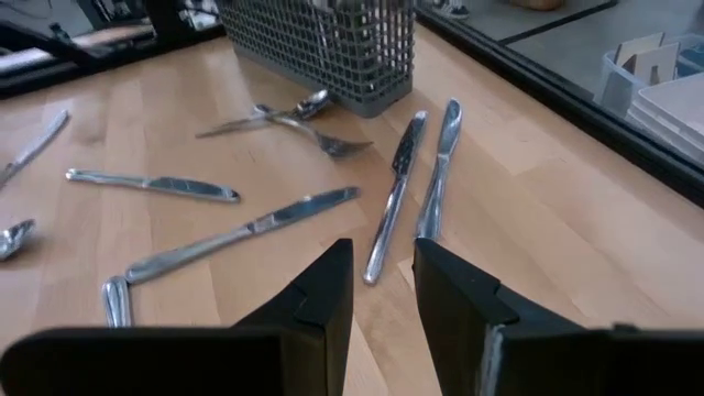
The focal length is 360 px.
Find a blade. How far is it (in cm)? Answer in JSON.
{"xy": [314, 204], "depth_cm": 33.3}
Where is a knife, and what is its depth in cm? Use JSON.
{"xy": [169, 260], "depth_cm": 30.8}
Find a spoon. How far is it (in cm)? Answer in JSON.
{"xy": [23, 230], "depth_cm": 33.1}
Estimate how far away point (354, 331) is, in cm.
25.1
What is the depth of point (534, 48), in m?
2.047
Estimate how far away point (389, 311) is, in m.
0.258
